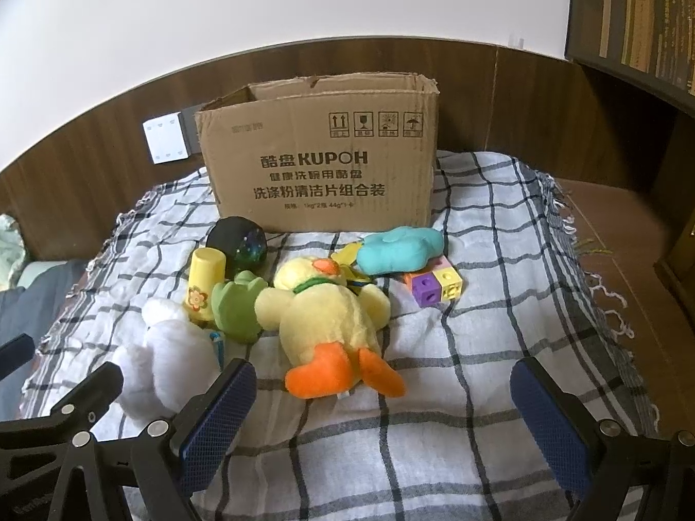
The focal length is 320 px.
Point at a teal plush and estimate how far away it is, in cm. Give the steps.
Position in the image: (405, 248)
Edge pixels: (357, 253), (444, 245)
Apparent size = √((444 − 357)² + (253 − 245)²) = 87 px
Actual size ≈ 7.6 cm
Distance from the camera = focal length × actual size / apparent size = 320 × 7.6 / 87 = 28.0 cm
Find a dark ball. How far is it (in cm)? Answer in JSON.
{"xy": [242, 241], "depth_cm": 26.3}
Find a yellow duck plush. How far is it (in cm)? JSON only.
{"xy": [325, 327], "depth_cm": 18.3}
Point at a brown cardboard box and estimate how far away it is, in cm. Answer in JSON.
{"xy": [336, 153], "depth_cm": 27.2}
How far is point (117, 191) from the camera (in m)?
0.497
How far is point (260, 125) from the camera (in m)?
0.251
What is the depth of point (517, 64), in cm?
35.9
